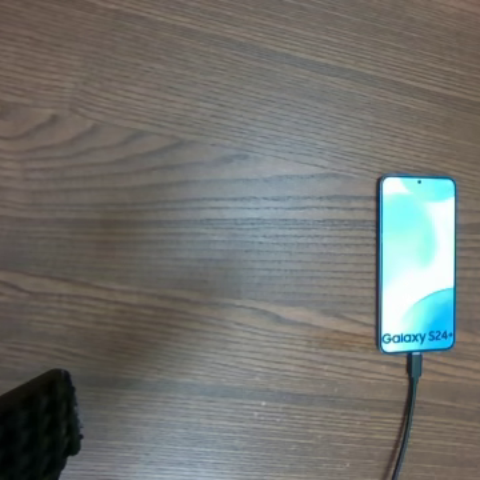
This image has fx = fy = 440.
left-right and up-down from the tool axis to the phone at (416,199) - right by 0.116 m / down by 0.065 m
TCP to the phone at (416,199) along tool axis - 0.293 m
